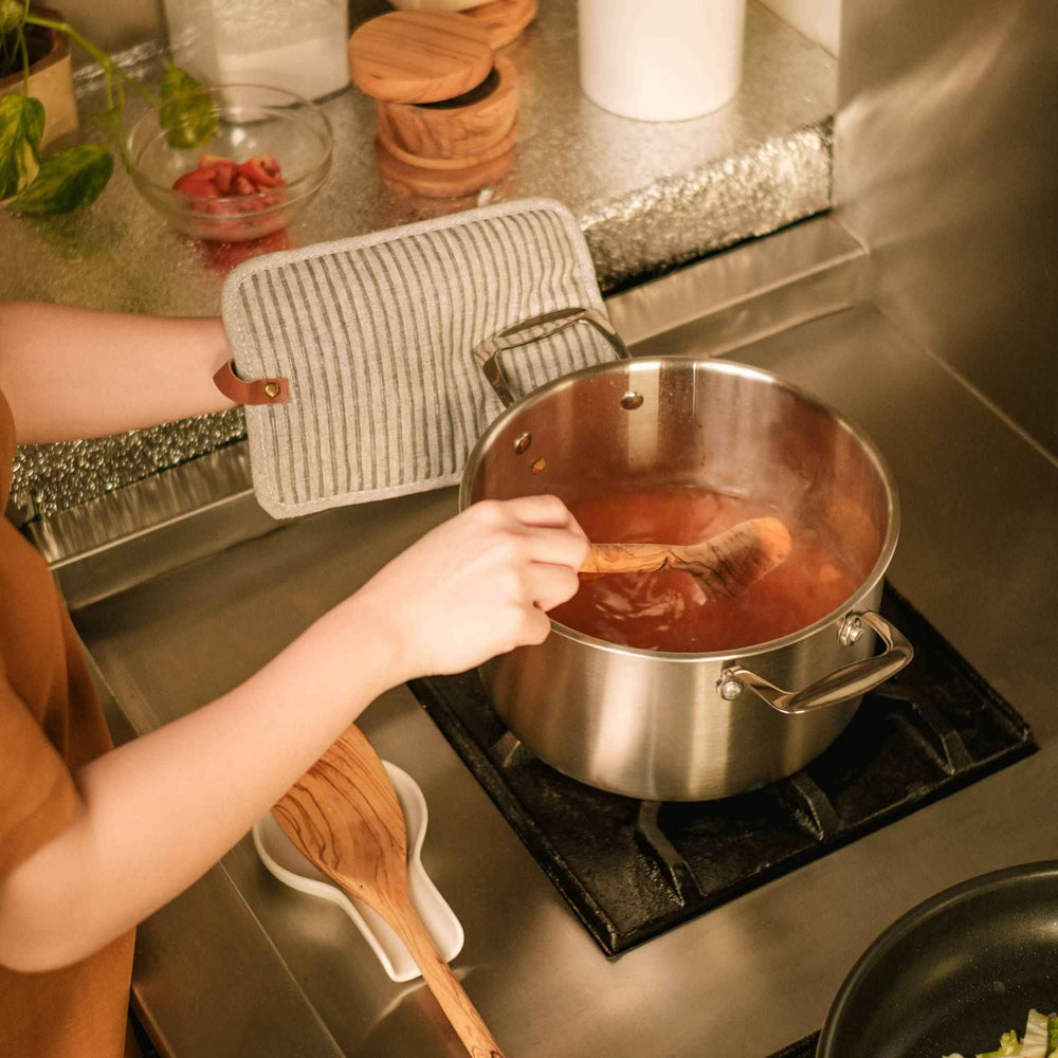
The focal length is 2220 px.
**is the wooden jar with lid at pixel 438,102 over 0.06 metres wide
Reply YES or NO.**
YES

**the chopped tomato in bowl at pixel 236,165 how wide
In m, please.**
0.14 metres

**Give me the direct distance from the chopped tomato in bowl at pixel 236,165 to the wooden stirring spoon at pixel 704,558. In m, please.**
0.45 metres

